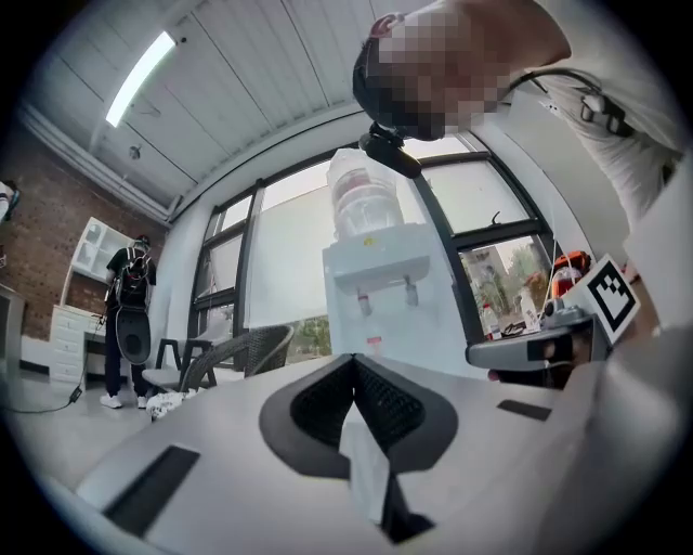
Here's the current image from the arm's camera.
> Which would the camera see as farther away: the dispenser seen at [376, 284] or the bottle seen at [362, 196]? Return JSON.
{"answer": "bottle"}
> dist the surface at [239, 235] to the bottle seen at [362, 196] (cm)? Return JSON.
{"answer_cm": 183.9}
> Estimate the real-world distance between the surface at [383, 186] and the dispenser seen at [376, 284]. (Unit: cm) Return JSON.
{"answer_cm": 36.5}
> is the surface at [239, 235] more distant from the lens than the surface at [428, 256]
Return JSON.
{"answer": true}
